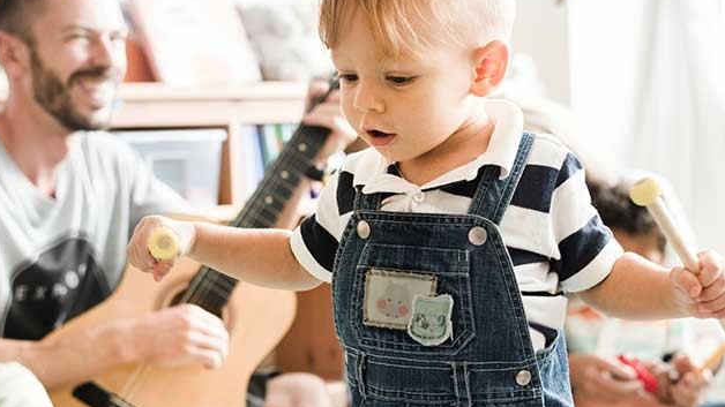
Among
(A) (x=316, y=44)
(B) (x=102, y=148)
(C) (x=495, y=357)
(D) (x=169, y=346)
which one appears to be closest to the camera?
(C) (x=495, y=357)

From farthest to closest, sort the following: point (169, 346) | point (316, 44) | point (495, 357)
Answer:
point (316, 44), point (169, 346), point (495, 357)

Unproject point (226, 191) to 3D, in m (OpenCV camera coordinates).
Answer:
(-0.29, -0.02, 2.24)

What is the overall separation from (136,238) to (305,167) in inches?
36.0

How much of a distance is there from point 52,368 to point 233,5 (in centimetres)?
105

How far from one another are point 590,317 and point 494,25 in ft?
3.81

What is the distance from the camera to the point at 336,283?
3.11 ft

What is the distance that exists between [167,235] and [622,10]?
2007 millimetres

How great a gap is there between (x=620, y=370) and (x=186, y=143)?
0.97 metres

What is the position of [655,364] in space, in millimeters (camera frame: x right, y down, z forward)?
(524, 290, 1902)

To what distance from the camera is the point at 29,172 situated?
1.90 meters

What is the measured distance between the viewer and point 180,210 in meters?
2.05

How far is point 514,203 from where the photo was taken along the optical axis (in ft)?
2.95

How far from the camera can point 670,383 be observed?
186 cm

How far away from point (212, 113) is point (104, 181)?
0.30 metres

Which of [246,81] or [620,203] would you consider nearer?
[620,203]

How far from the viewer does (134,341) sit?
1718 millimetres

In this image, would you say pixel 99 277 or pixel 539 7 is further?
pixel 539 7

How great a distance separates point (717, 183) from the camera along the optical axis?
8.04ft

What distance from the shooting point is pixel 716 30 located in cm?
247

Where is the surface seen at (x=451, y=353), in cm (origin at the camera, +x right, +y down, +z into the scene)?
(7, 13, 88)

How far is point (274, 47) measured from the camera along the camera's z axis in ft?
7.79

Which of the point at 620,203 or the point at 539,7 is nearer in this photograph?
the point at 620,203
